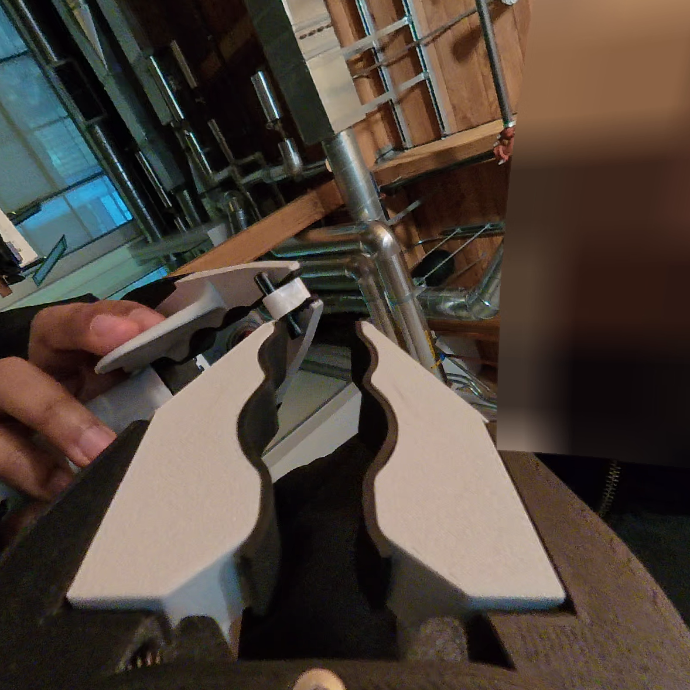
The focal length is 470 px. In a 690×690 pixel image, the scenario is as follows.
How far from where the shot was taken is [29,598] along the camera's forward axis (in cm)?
5.9

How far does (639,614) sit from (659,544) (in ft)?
0.677

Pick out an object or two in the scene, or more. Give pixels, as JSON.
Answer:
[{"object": "black pin", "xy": [293, 328]}]

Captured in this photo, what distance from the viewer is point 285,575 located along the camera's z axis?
24.9 cm

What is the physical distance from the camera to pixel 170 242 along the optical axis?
4.951 m

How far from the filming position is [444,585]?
0.064 metres

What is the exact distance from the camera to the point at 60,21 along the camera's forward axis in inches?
190.70

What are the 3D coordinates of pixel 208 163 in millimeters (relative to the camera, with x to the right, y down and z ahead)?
(-1249, -1603, 4351)

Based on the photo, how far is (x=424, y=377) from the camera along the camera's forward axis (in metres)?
0.110

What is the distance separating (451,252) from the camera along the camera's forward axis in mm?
3379

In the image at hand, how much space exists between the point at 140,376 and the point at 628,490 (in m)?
0.254

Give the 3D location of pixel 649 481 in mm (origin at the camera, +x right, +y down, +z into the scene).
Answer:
(159, 74, 250)

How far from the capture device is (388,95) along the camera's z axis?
3.095 m

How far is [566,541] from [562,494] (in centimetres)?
1.0
